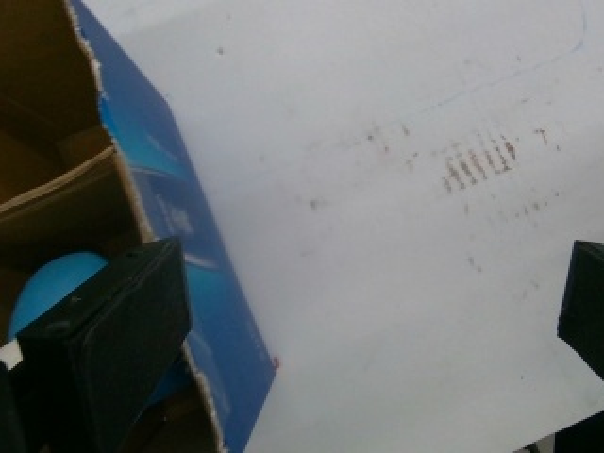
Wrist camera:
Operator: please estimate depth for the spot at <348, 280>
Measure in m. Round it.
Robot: about 0.34 m
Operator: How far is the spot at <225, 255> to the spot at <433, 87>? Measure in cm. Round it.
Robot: about 23 cm
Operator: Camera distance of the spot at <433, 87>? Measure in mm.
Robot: about 355 mm
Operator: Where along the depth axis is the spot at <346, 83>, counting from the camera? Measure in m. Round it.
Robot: about 0.36 m
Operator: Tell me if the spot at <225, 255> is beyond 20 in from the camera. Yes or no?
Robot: no
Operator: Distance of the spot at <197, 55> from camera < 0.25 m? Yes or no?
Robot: no
